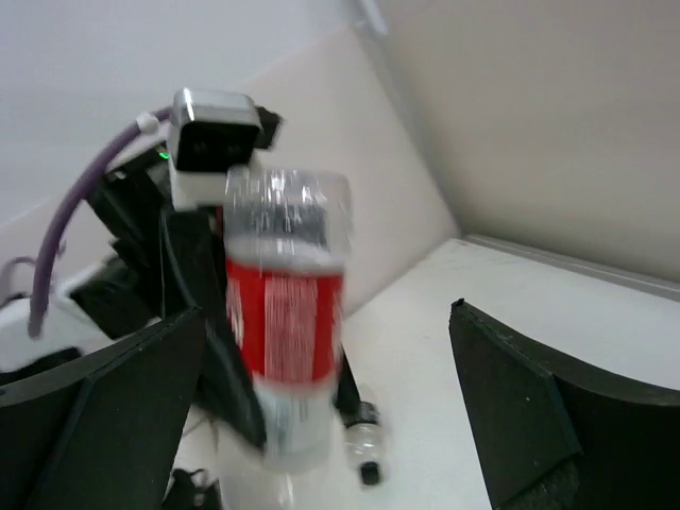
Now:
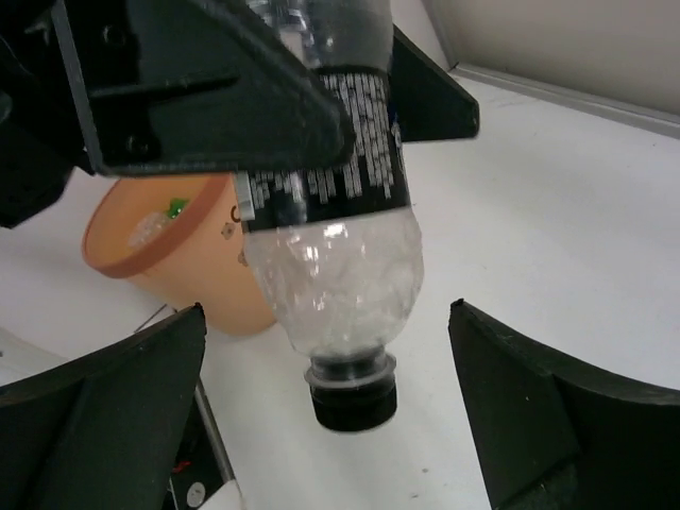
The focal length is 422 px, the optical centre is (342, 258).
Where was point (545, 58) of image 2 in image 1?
[536, 231]
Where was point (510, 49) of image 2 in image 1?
[510, 224]
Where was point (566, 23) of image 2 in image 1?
[546, 207]
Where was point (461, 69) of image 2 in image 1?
[471, 237]
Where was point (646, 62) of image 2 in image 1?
[606, 235]
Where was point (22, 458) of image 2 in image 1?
on the gripper
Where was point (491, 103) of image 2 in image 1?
[496, 263]
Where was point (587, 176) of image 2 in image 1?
[568, 318]
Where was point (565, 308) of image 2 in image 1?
hidden
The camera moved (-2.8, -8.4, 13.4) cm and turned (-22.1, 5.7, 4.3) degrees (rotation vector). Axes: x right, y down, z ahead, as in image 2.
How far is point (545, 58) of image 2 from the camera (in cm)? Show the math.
In image 1: (536, 231)
Lens distortion: small
With the camera's turn undone = (536, 231) rotated by (22.1, -5.7, -4.3) degrees = (496, 45)
Shift in x = 496 - 545 = -49 px
Pixels from centre = 496 - 342 = 154 px
Depth = (focal length · move right - pixels from centre · move ahead) / shift = (422 · (-2.8) - 154 · 13.4) / (-49) = (-1181.6 - 2063.6) / (-49) = -3245.2 / (-49) = 66.2 cm
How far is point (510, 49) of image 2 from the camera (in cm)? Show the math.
In image 1: (510, 224)
Lens distortion: small
With the camera's turn undone = (510, 224) rotated by (22.1, -5.7, -4.3) degrees = (470, 38)
Shift in x = 470 - 510 = -40 px
Pixels from centre = 470 - 342 = 128 px
Depth = (focal length · move right - pixels from centre · move ahead) / shift = (422 · (-2.8) - 128 · 13.4) / (-40) = (-1181.6 - 1715.2) / (-40) = -2896.8 / (-40) = 72.4 cm
